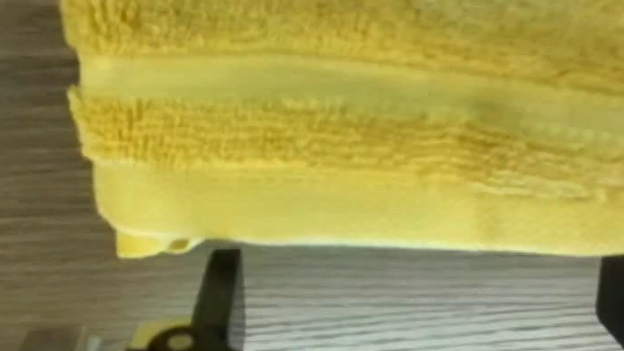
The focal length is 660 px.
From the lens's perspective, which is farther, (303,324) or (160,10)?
(303,324)

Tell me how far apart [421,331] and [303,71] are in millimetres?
92

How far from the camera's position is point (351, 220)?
0.142m

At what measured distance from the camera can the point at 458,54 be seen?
0.132 meters

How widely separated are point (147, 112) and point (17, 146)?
0.051 metres

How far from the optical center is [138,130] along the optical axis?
0.135 metres

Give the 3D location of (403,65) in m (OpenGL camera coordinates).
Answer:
(0.018, 0.022, -0.133)

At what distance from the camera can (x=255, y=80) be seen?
0.437ft

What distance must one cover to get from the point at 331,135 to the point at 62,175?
7.5cm

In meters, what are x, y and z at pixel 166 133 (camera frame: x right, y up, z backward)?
(-0.030, 0.009, -0.135)

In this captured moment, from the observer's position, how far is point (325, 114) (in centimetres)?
13.4

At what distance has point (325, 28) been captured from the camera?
131 millimetres

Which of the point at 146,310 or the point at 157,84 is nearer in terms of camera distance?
the point at 157,84

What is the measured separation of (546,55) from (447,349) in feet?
0.315

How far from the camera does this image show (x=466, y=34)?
0.430 feet

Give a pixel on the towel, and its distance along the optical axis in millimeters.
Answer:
(445, 3), 129 millimeters

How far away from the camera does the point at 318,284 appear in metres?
0.182
